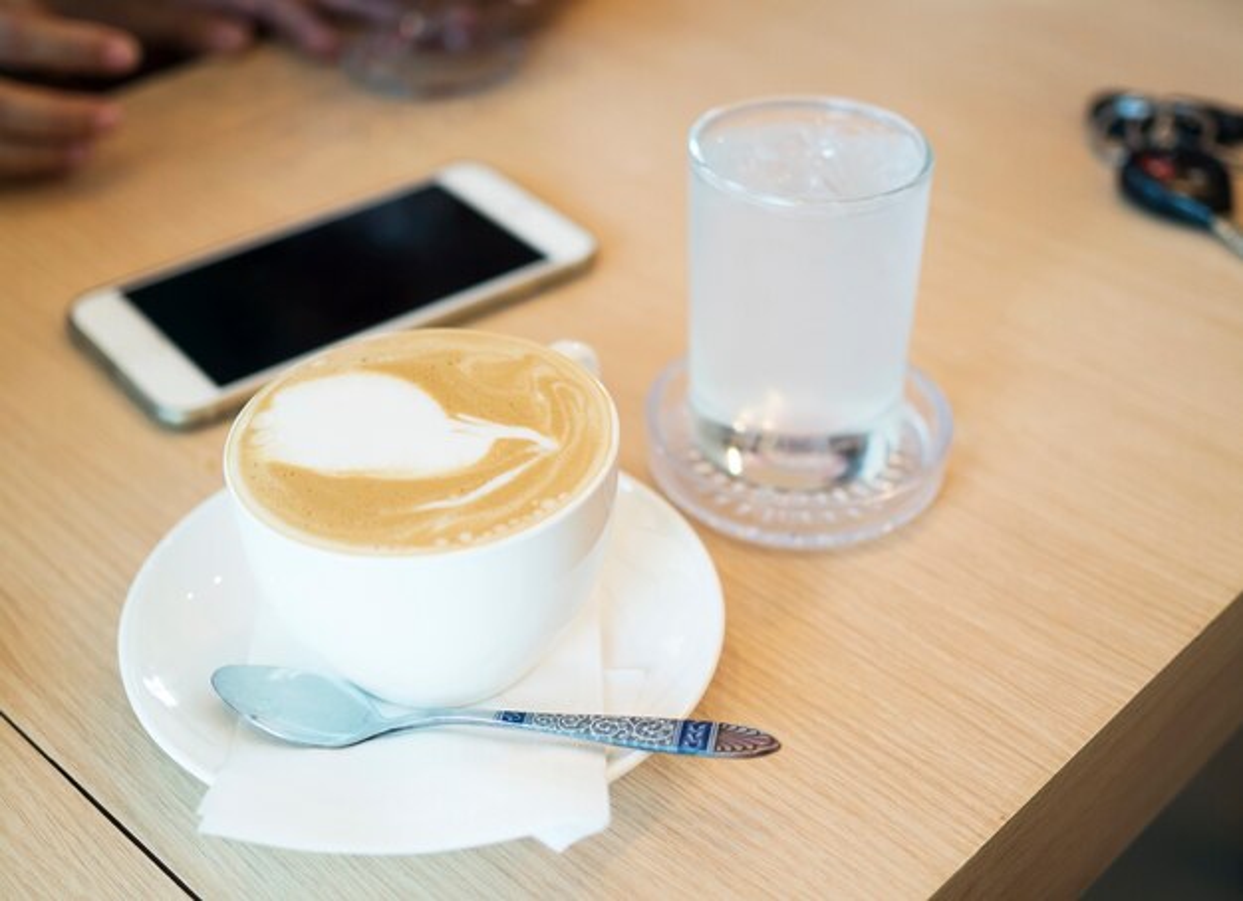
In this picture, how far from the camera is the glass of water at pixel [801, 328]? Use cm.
The depth is 54.1 cm.
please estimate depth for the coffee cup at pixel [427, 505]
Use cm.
Depth: 45.9 cm.
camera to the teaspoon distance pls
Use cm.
47.8 cm or so.
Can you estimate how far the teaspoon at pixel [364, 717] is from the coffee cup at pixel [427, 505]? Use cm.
About 5.4 cm, straight-line.
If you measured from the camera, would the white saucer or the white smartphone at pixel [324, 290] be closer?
Closer: the white saucer
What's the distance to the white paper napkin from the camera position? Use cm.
Roughly 46.4 cm from the viewpoint.
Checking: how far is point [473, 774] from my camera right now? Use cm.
Roughly 46.2 cm from the viewpoint.
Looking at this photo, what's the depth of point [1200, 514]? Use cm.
It's roughly 55.4 cm from the lens.
